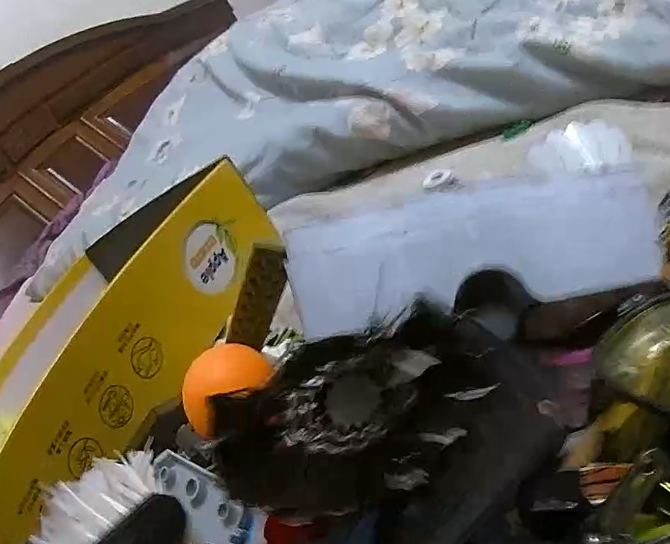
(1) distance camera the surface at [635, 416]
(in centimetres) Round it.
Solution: About 10 centimetres
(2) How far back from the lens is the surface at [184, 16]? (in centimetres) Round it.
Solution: About 162 centimetres
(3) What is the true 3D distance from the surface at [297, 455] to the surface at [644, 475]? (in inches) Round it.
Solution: About 3 inches
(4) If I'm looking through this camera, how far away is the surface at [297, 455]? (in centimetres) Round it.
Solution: About 11 centimetres
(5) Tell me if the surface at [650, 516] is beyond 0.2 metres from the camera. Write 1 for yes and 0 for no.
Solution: 0
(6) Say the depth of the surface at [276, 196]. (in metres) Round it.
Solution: About 0.50 metres
